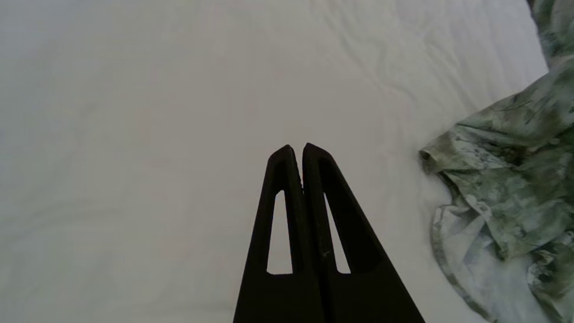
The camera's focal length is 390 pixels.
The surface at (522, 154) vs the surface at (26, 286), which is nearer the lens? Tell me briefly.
The closer one is the surface at (26, 286).
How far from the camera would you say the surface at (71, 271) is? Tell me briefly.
31.9 cm or so.
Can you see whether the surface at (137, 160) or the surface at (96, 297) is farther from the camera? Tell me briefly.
Farther: the surface at (137, 160)
